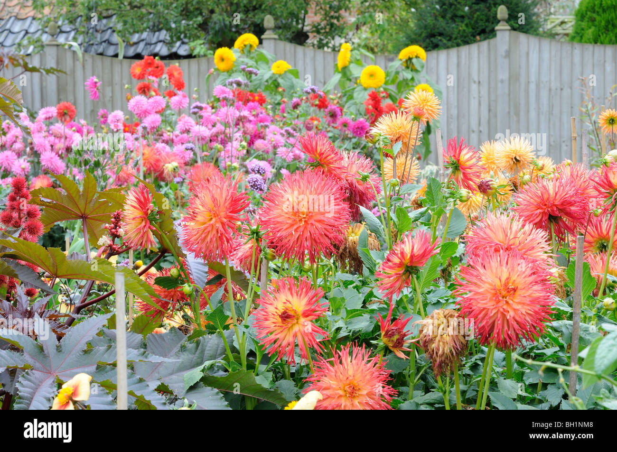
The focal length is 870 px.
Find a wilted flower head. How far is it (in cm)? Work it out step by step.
Pixel: (443, 339)
Edge pixels: (441, 309), (444, 373)
Size in pixels = √((444 - 441)² + (373 - 309)²) = 64 px
True size ≈ 10.3 cm
Distance from the camera = focal length · true size / size in pixels = 870 · 10.3 / 64 = 140.0 cm
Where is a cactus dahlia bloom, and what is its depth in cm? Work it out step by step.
Pixel: (505, 297)
Edge pixels: (472, 254), (536, 337)
Size in pixels = √((536 - 472)² + (337 - 254)²) = 105 px
True size ≈ 16.4 cm
Distance from the camera = focal length · true size / size in pixels = 870 · 16.4 / 105 = 135.9 cm
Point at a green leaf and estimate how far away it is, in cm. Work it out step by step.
Pixel: (77, 205)
Edge pixels: (32, 195), (121, 207)
Size in pixels = √((121 - 32)² + (207 - 195)²) = 90 px
True size ≈ 18.8 cm
Distance from the camera = focal length · true size / size in pixels = 870 · 18.8 / 90 = 181.7 cm
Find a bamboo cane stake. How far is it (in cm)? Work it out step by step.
Pixel: (577, 312)
Edge pixels: (572, 394), (580, 235)
Size in pixels = √((580 - 572)² + (394 - 235)²) = 159 px
True size ≈ 27.0 cm
Distance from the camera = focal length · true size / size in pixels = 870 · 27.0 / 159 = 147.7 cm
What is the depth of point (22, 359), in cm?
147.9
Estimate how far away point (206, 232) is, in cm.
154.1
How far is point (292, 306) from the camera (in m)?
1.430
